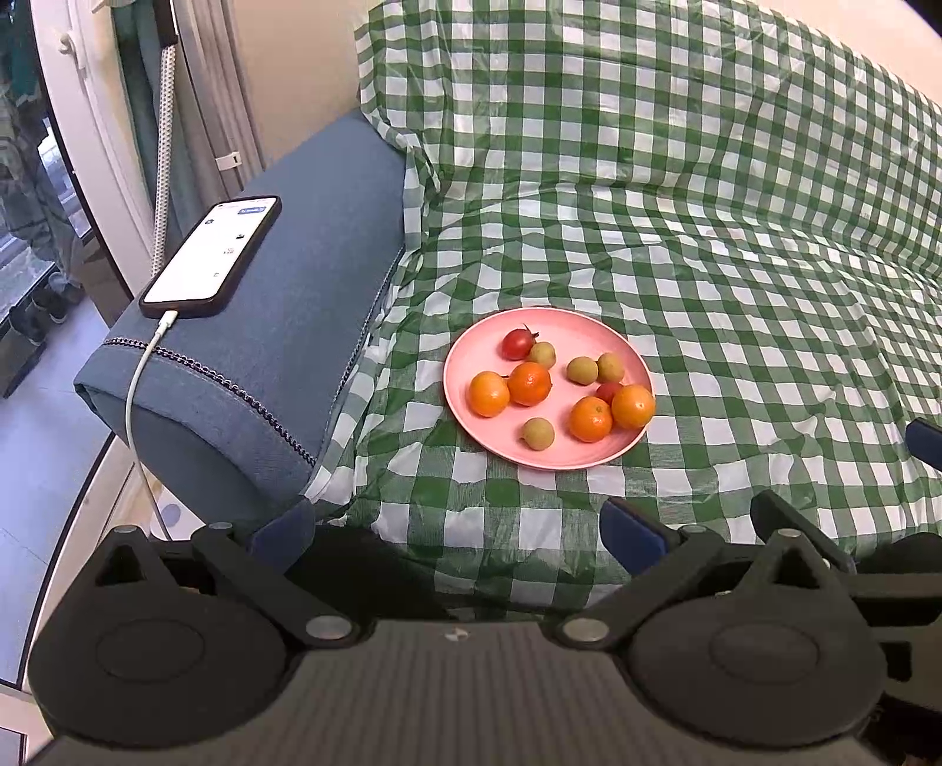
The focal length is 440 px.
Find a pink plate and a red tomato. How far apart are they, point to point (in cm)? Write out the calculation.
Pink plate: pixel (574, 333), depth ~ 45.9 cm
Red tomato: pixel (518, 342), depth ~ 43.1 cm
Difference across the image ~ 6.7 cm
Depth difference = 45.9 - 43.1 = 2.8 cm
Total distance = sqrt(difference across the image**2 + depth difference**2) = sqrt(6.7**2 + 2.8**2) = 7.3 cm
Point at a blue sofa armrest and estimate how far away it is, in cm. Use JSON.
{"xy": [230, 429], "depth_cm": 24.9}
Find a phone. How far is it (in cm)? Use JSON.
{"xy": [198, 283], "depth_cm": 27.6}
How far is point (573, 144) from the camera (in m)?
0.621
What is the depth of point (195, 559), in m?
0.077
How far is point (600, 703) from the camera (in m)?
0.043
